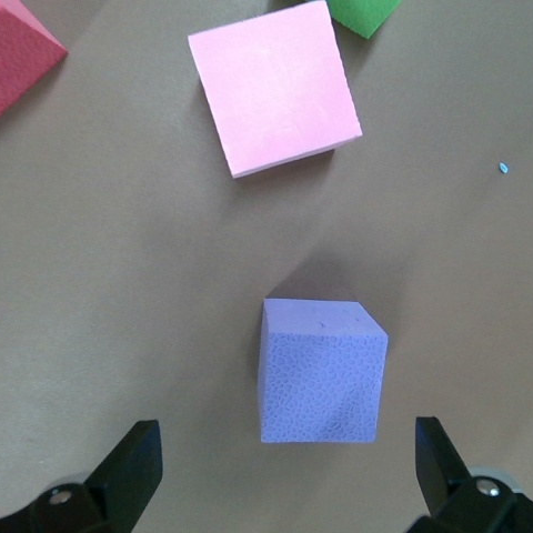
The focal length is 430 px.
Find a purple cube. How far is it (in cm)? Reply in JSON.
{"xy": [322, 370], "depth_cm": 21.5}
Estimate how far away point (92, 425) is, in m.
0.260
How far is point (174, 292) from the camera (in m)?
0.252
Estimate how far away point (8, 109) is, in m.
0.221
